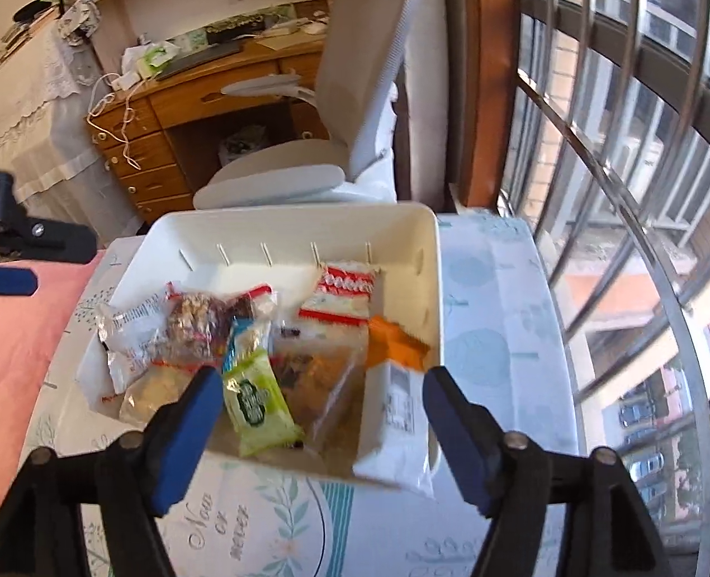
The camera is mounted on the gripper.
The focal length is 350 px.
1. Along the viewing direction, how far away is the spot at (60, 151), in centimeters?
Maybe 90.9 centimeters.
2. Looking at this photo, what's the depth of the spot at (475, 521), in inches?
That's 9.0 inches.
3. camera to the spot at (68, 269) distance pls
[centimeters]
65.2 centimeters or so.
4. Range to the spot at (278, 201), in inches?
Depth: 18.9 inches.
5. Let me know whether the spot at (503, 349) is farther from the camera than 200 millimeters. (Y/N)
Y.
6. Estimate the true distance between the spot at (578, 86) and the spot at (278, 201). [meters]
That's roughly 0.519 meters.
